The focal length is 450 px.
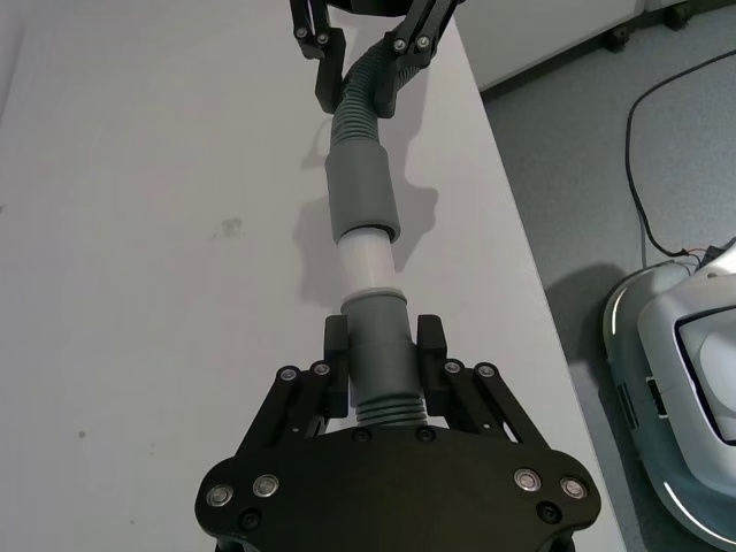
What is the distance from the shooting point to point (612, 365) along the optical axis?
30.86 inches

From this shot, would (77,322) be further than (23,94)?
No

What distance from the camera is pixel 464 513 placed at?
0.106 meters

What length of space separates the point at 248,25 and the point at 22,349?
0.362 m

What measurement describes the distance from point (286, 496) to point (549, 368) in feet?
0.603

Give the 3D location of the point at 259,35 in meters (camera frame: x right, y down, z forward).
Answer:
(-0.105, -0.237, 0.438)

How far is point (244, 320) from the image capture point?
339mm

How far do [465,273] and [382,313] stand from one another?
0.124 metres

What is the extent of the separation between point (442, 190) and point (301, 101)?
0.527 feet

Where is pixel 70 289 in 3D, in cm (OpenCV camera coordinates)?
(-25.7, 1.0, 38.9)

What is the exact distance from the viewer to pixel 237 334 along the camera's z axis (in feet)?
1.108

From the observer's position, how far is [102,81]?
0.490 metres

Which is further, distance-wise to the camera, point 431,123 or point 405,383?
point 431,123

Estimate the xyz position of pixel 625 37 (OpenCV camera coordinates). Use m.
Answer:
(0.573, -0.534, 0.993)

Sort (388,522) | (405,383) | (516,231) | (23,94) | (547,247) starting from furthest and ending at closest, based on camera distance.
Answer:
(547,247), (23,94), (516,231), (405,383), (388,522)

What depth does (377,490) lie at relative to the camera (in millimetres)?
112

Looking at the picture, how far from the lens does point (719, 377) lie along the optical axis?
545 millimetres

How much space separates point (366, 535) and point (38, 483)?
338 mm

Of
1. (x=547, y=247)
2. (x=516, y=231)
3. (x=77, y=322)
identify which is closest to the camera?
(x=516, y=231)

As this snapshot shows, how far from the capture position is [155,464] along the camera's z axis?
12.32 inches

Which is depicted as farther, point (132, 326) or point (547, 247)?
point (547, 247)

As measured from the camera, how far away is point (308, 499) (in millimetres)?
110

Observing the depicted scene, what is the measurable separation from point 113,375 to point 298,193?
0.666 feet
